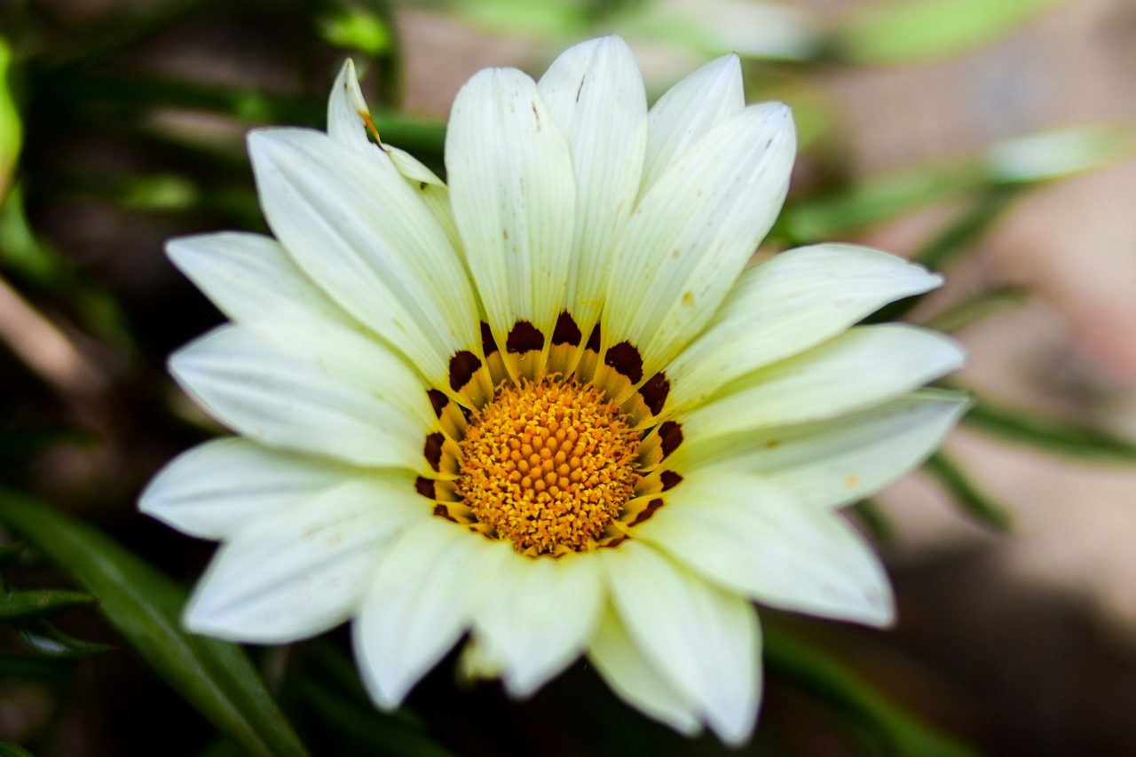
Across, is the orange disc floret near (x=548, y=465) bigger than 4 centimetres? No
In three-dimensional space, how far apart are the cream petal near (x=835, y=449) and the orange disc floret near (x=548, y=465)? About 3.2 centimetres.
